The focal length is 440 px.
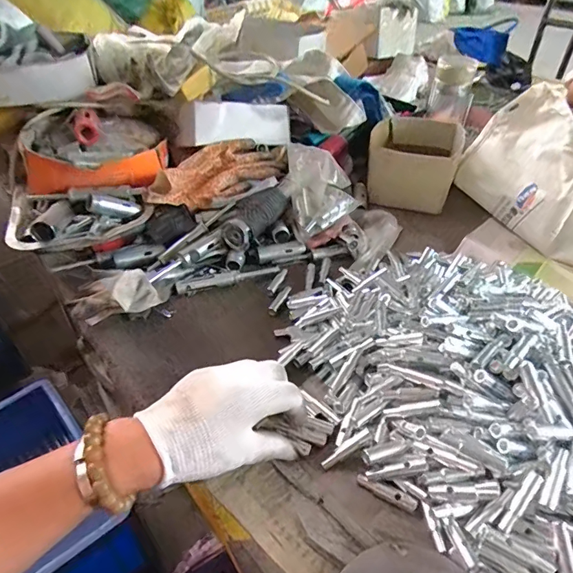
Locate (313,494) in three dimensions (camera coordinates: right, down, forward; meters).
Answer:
(0.023, 0.174, 0.366)

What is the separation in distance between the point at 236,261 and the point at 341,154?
0.958 ft

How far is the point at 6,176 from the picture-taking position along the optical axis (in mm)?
716

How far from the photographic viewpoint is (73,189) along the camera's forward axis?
59.5 cm

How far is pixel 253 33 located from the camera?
82.3 centimetres

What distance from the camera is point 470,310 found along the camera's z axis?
451 millimetres

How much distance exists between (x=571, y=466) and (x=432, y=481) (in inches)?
4.21

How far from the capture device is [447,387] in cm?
39.9

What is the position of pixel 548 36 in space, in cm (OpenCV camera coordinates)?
(135.3, -128.9, 225.5)

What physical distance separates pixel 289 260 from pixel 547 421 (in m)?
0.36

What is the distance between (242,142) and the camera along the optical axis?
683 mm

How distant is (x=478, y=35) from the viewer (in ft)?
7.82

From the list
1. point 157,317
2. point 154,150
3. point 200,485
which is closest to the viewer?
point 200,485

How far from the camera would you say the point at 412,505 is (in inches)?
14.02

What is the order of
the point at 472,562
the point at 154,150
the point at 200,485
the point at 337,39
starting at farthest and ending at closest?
the point at 337,39 → the point at 154,150 → the point at 200,485 → the point at 472,562

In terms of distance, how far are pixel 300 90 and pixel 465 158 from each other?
29.5 centimetres

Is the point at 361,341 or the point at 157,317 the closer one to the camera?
the point at 361,341

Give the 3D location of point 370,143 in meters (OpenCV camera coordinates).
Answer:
(0.143, -0.241, 0.739)

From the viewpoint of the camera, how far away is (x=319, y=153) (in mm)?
645

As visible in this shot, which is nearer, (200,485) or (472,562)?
(472,562)

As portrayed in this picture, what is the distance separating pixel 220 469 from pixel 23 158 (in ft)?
1.72

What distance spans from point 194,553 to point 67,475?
225 mm

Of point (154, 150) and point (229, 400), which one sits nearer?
point (229, 400)
